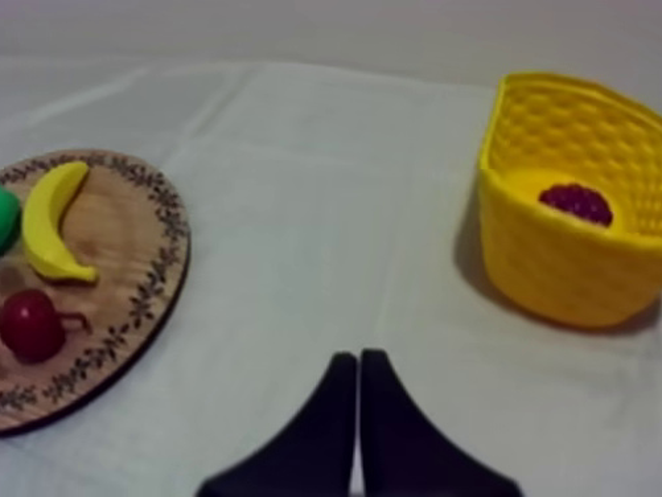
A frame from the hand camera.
Please report the distance between the lens and pixel (460,385). I need it in mm.
310 millimeters
Taking depth into account, what's the distance between pixel (498,299) and pixel (44,372) (mm)?
325 millimeters
Could you tell me how far apart pixel (608,45) and pixel (656,471) really are (mm)?
485 millimeters
Work out how far pixel (159,167) is from pixel (202,409). I need it in mm.
256 millimeters
How far into the scene is pixel (202,409), counting from the camera (mm)?
294 millimeters
distance from camera to pixel (498,299) (mm)?
362 millimeters
Which one is closer to the lens, pixel (656,471) or pixel (608,45), in this image?
pixel (656,471)
